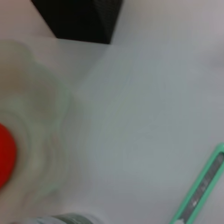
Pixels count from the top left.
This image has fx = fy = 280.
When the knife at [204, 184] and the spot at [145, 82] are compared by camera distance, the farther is the spot at [145, 82].
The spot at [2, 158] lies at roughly 0.280 m from the camera.
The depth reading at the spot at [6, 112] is 0.324 m.
